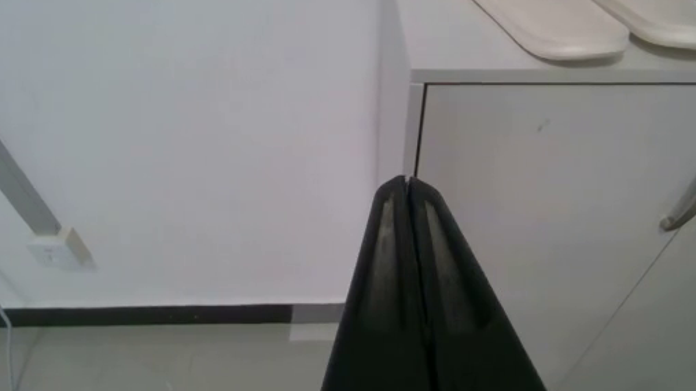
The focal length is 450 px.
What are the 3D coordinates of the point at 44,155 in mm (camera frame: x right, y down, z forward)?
(-407, -53, 621)

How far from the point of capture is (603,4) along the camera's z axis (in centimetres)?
29.8

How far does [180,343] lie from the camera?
86.4 centimetres

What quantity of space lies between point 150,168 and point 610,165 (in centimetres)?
56.5

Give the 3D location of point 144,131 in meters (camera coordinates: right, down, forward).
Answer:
(-0.263, -0.083, 0.596)

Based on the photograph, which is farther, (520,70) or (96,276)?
(96,276)

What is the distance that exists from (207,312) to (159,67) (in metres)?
0.494

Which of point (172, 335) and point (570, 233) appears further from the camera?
point (172, 335)

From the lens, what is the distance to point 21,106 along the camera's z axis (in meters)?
0.572

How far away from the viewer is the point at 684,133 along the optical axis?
11.37 inches

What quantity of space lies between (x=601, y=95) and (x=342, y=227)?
490mm

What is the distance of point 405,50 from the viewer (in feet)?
0.887

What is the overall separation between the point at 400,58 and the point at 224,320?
72.5 cm

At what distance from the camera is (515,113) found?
274 millimetres

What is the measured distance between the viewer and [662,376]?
552mm

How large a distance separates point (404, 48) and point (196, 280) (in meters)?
0.655

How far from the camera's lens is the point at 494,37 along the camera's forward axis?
0.915 ft

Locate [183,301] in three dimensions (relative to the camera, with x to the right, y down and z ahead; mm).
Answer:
(-308, 198, 846)

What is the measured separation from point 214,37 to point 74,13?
5.72 inches

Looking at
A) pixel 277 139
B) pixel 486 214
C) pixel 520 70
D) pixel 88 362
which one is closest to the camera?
pixel 520 70

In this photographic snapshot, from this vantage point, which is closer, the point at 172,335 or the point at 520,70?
the point at 520,70

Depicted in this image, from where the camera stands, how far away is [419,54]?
0.857 feet

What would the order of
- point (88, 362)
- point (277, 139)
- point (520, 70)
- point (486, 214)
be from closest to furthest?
point (520, 70)
point (486, 214)
point (277, 139)
point (88, 362)
